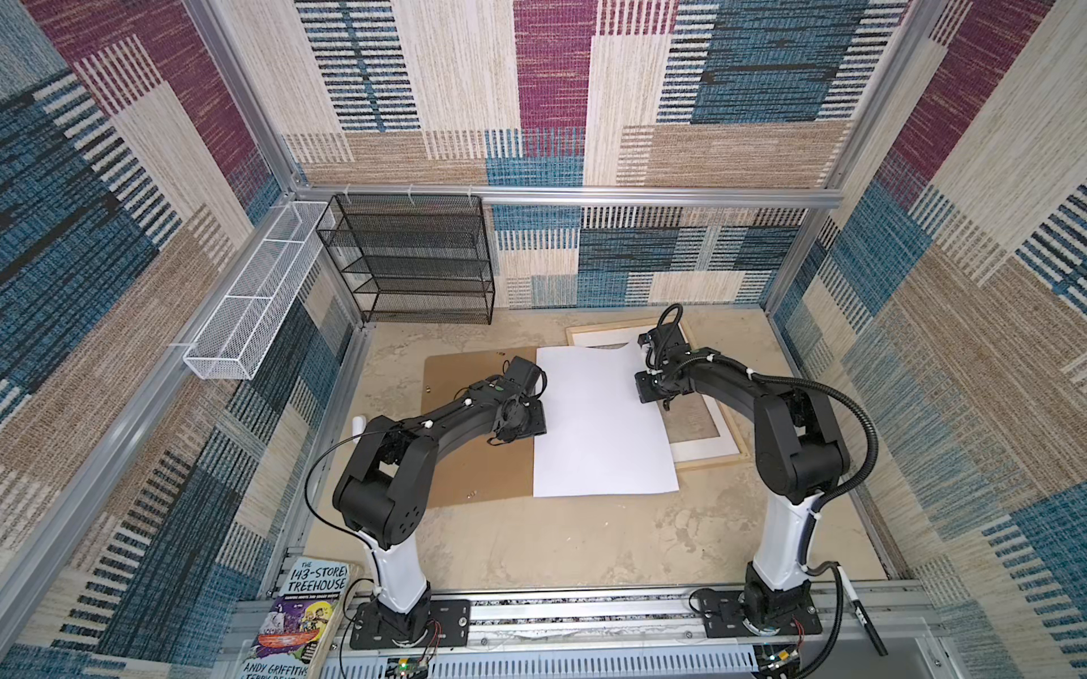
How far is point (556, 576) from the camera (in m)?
0.804
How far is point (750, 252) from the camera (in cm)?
114.0
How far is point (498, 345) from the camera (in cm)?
117.7
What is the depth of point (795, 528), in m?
0.580
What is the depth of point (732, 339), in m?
1.158
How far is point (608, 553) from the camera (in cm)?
82.2
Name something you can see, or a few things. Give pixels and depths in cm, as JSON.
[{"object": "dark photo print", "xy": [599, 439], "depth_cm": 95.7}, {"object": "brown frame backing board", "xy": [449, 371], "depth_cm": 113.1}, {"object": "white photo mat board", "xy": [685, 451], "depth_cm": 97.1}, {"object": "black wire shelf rack", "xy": [406, 258], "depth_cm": 112.6}]
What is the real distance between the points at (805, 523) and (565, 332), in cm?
71.9
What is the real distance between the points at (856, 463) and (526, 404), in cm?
73.9
